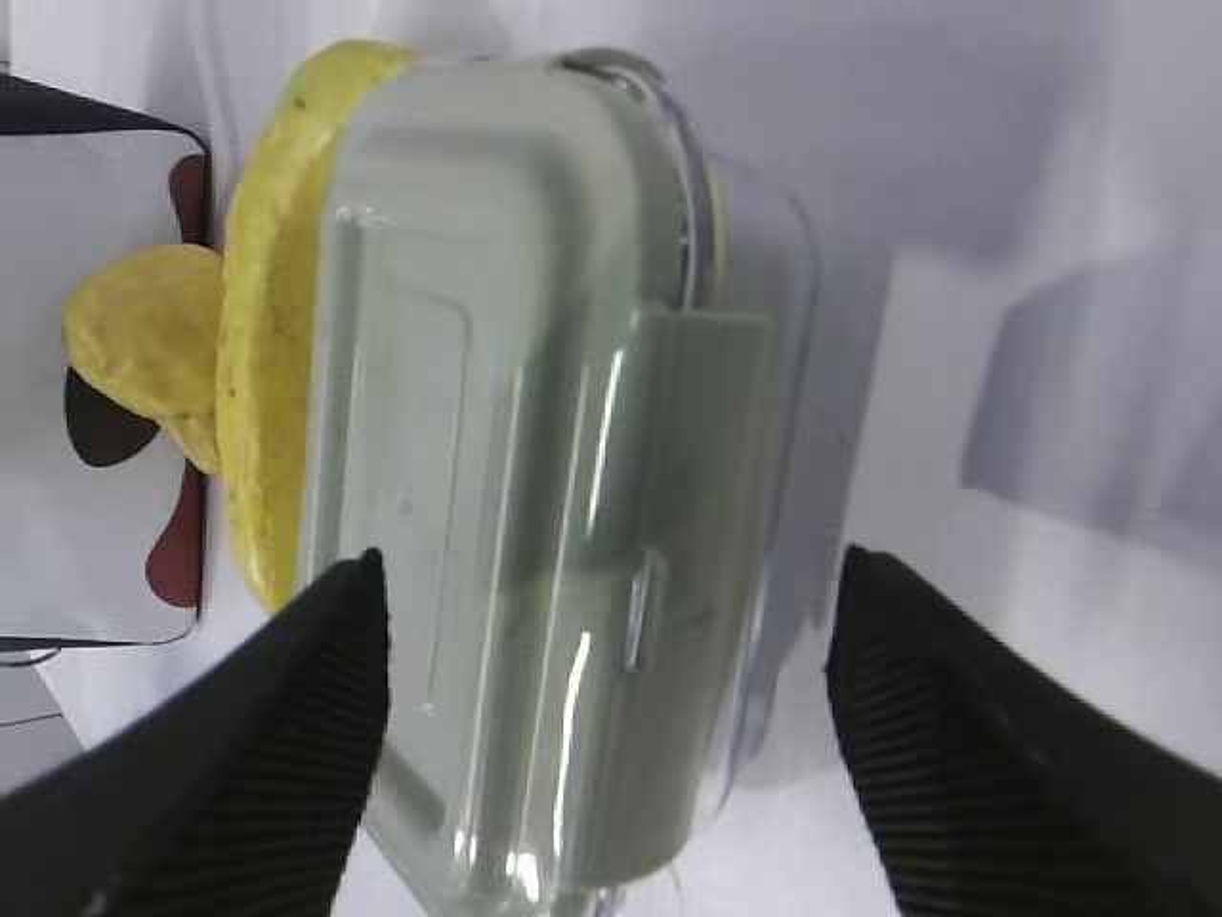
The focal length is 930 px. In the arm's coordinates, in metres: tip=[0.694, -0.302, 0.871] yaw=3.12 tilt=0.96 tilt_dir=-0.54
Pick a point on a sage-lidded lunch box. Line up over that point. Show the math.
Sage-lidded lunch box: pixel (558, 339)
Spot straight below the gripper: (702, 601)
Error right in the image ≈ -0.011 m
Error up in the image ≈ 0.038 m
Image right, in the arm's axes = (cos(yaw), sin(yaw)) = (cos(3.12), sin(3.12)) = (-1.000, 0.022)
Image up, in the arm's axes = (-sin(yaw), cos(yaw)) = (-0.022, -1.000)
Move = error right × image right + error up × image up = -0.011 × (-1.000, 0.022) + 0.038 × (-0.022, -1.000) = (0.010, -0.038) m
Target = tip + move = (0.694, -0.302) + (0.010, -0.038) = (0.704, -0.340) m
Length of the move = √(0.010² + (-0.038)²) = 0.039 m
Lined up before moving (within 0.02 m)? 0.039 ≥ 0.02, so no
